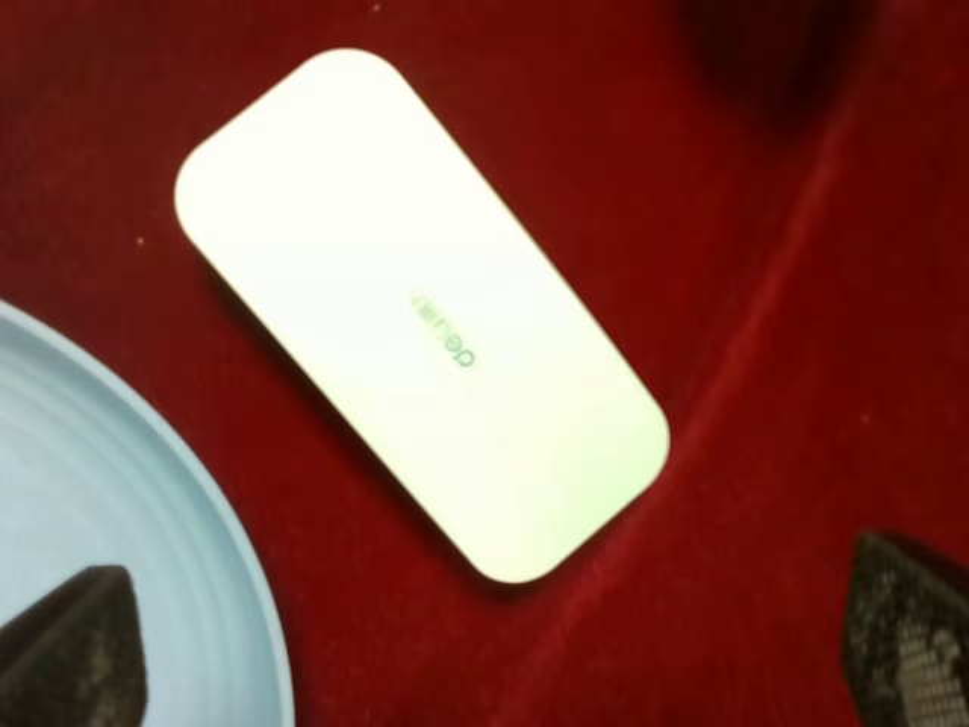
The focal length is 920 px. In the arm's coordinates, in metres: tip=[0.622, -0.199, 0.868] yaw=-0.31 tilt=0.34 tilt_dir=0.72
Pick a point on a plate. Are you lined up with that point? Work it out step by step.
Plate: pixel (102, 485)
Spot straight below the gripper: (413, 455)
Error right in the image ~ -0.069 m
Error up in the image ~ -0.010 m
Image right, in the arm's axes = (cos(yaw), sin(yaw)) = (cos(-0.31), sin(-0.31)) = (0.952, -0.305)
Image up, in the arm's axes = (-sin(yaw), cos(yaw)) = (0.305, 0.952)
Move = error right * image right + error up * image up = -0.069 * (0.952, -0.305) + (-0.010) * (0.305, 0.952) = (-0.069, 0.012) m
New position = tip + move = (0.622, -0.199) + (-0.069, 0.012) = (0.553, -0.187) m
Length of the move = sqrt((-0.069)**2 + 0.012**2) = 0.070 m
Lined up (within 0.02 m)? 0.070 >= 0.02, so no
